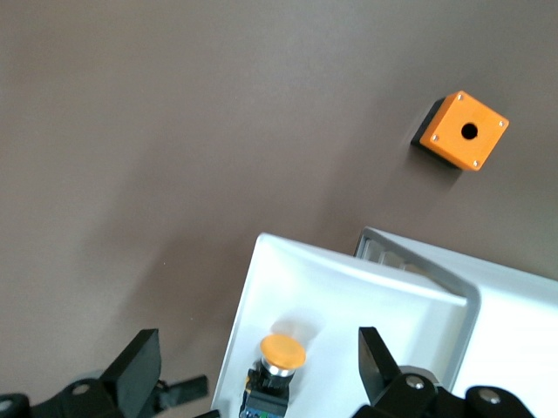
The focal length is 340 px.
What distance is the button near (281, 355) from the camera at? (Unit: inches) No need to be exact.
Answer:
10in
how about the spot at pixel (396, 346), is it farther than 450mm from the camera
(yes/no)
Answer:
no
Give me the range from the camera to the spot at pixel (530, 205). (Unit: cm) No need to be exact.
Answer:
50cm
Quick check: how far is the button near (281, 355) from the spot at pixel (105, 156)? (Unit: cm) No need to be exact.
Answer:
38cm
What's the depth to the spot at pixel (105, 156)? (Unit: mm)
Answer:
475mm
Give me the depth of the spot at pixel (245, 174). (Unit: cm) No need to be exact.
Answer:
48cm
